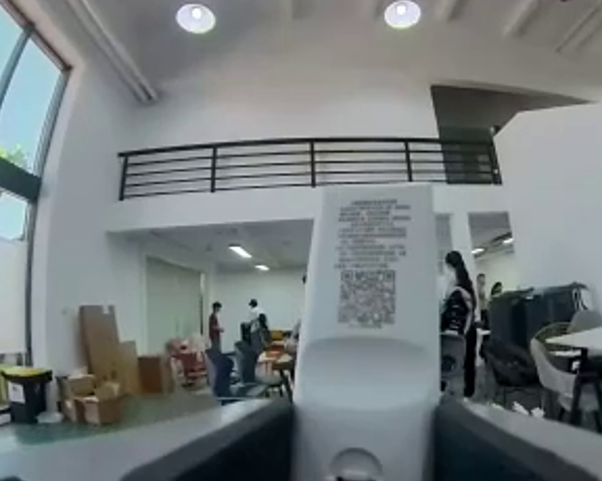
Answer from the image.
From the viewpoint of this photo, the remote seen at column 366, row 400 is 9.3 cm away.
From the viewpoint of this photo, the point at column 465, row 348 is 262.7 cm away.
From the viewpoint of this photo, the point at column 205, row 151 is 486.8 cm away.
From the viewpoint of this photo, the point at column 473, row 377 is 259.1 cm away.
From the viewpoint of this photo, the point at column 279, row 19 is 467.3 cm away.
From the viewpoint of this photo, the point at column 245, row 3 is 432.7 cm away.
